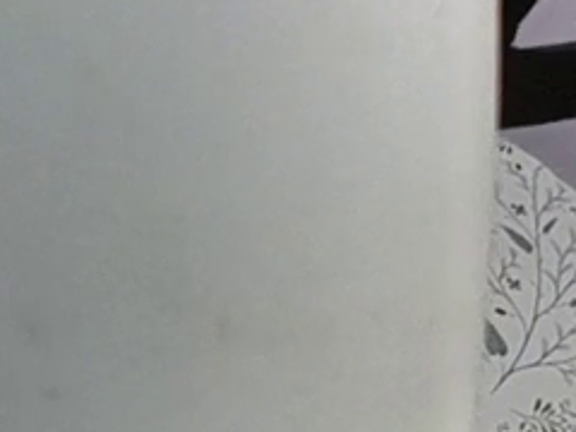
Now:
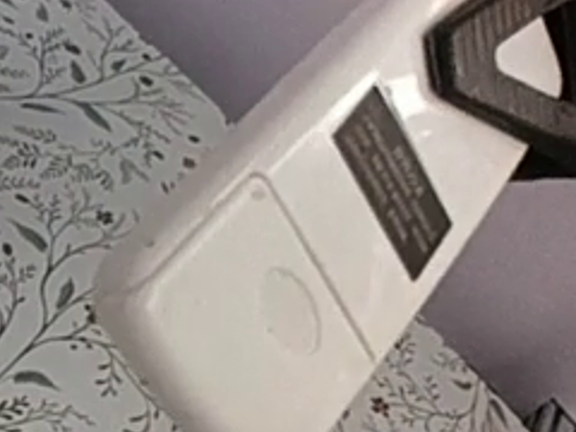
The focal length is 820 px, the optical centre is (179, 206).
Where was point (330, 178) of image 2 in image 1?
moved
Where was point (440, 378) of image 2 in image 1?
out of view
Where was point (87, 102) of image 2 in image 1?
hidden
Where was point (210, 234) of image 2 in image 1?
moved
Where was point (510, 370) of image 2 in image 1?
out of view
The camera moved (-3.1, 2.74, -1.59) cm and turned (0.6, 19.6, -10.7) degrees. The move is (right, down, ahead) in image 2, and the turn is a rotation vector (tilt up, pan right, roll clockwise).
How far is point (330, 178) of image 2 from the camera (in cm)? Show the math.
Same point in image 1: it moved, so can't triangulate
Depth ≈ 14.4 cm
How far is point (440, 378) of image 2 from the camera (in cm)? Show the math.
Same point in image 1: out of view, so can't triangulate
Depth ≈ 66.6 cm
